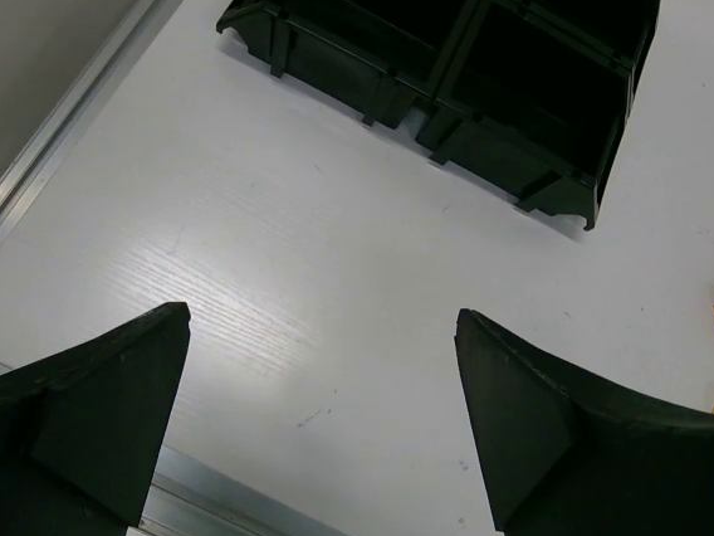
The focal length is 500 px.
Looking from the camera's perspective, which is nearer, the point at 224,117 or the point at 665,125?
the point at 224,117

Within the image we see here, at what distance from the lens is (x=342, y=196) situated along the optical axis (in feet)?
1.367

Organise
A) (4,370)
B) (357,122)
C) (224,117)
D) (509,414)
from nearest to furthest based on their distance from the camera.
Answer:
1. (509,414)
2. (4,370)
3. (224,117)
4. (357,122)

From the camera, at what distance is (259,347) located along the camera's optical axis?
0.377m

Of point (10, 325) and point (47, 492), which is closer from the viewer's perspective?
point (47, 492)

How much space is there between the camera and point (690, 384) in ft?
1.493

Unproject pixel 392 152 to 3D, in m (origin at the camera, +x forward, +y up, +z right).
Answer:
(0.435, 0.101, 0.031)

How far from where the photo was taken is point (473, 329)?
0.130 metres

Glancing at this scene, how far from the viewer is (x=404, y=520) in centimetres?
37.5

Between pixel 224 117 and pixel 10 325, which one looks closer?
pixel 10 325

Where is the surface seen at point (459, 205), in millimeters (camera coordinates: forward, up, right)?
(439, 55, 90)

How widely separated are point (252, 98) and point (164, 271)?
164mm

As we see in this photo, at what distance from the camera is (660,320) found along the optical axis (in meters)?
0.462

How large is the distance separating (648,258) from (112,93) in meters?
0.501

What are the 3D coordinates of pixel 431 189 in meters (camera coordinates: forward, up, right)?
(0.436, 0.069, 0.065)

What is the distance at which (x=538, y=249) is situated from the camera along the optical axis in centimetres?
44.8

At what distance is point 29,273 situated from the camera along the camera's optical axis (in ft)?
1.150

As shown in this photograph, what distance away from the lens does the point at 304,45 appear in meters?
0.370

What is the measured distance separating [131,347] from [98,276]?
289 mm

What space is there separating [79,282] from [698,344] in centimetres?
53.7

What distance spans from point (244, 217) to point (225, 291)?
0.062 m

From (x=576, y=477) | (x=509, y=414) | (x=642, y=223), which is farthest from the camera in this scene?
(x=642, y=223)

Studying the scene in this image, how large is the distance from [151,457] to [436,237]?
0.337 m
